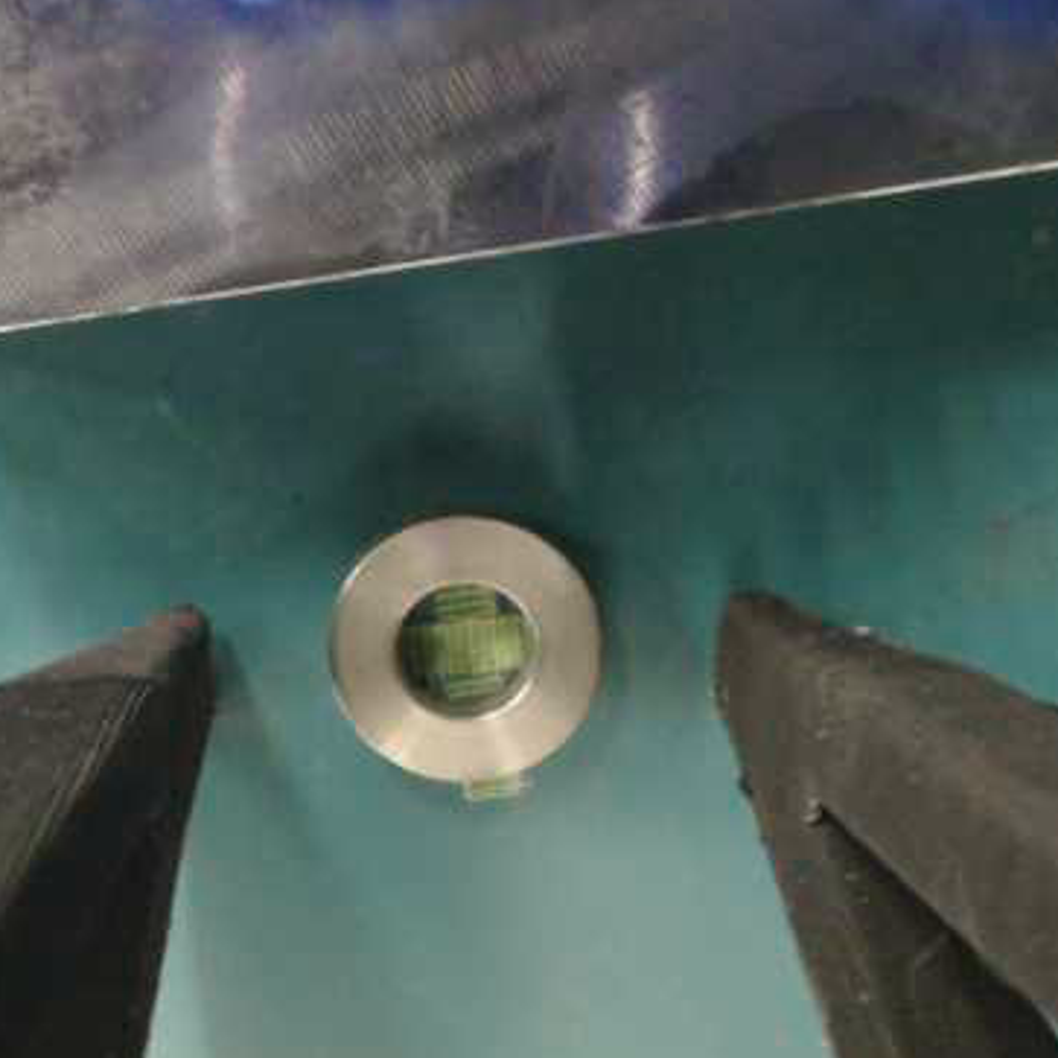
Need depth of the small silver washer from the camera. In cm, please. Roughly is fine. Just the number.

16

